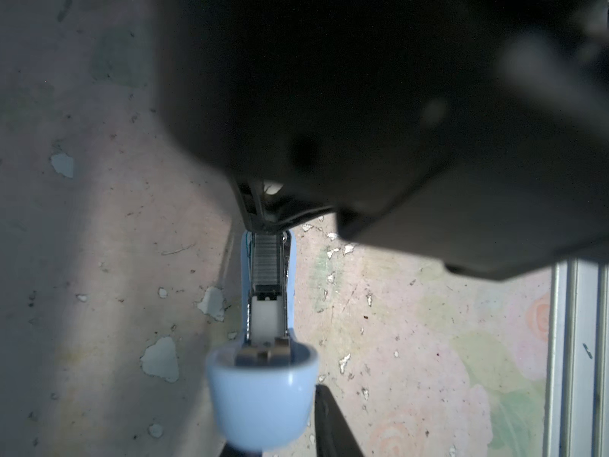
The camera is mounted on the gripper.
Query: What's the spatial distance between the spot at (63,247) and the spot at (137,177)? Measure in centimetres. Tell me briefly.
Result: Around 4.6cm.
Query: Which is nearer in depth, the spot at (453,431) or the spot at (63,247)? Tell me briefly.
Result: It looks like the spot at (63,247) is nearer.
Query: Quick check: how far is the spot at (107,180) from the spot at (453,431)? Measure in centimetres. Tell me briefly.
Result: About 24.1cm, straight-line.
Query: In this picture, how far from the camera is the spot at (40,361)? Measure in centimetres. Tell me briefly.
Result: Its depth is about 10.7cm.
